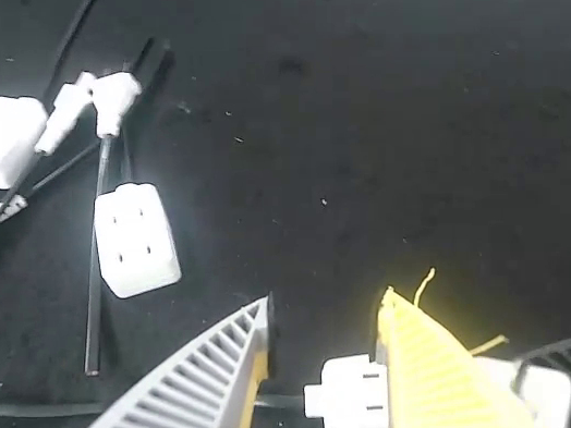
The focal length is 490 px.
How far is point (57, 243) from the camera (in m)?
0.238
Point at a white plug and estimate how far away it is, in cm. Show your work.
Position in the image: (138, 260)
Edges: (119, 186), (146, 291)
Span in pixels = √((146 − 119)² + (291 − 186)²) = 108 px
True span ≈ 5.4 cm
Distance from the camera = focal length × true span ÷ span in pixels = 490 × 5.4 ÷ 108 = 24.5 cm
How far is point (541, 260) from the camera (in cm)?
25.5
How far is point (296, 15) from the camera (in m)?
0.348
